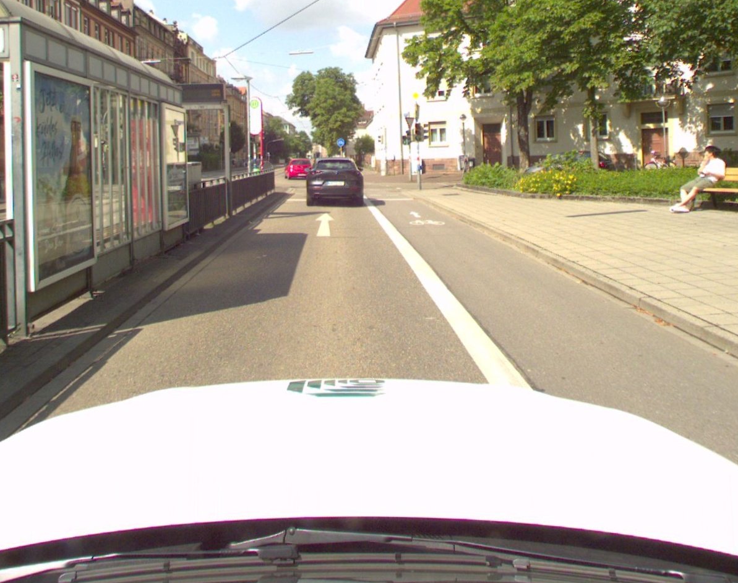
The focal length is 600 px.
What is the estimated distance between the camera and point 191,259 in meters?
8.45

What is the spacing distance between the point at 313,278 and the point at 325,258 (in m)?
1.49

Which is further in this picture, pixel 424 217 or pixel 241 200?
pixel 241 200

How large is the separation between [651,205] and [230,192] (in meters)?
9.67

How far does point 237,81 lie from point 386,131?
904 inches

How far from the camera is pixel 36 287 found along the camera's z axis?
4874 mm

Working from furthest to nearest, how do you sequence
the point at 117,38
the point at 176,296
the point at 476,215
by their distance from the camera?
the point at 117,38
the point at 476,215
the point at 176,296

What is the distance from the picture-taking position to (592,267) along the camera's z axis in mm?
7807

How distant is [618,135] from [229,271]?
3169cm

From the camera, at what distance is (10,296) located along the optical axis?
465 cm

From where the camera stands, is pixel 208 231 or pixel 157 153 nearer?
pixel 157 153

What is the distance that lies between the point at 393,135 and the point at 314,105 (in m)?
31.2

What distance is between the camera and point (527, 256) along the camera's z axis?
9.24 meters

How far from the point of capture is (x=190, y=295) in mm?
6741

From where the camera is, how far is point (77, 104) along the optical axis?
5.47 meters

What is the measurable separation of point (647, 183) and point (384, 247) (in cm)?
825

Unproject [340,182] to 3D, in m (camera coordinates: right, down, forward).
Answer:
(-0.87, -3.17, 17.67)

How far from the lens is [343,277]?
7621 millimetres

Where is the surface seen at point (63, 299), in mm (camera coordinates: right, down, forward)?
(-2851, 78, 5552)

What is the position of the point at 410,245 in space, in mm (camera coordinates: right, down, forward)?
(670, -775, 10233)

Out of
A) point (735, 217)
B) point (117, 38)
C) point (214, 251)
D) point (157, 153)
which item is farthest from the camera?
point (117, 38)

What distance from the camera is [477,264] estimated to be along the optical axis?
8.43m

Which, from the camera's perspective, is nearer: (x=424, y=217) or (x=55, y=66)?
(x=55, y=66)
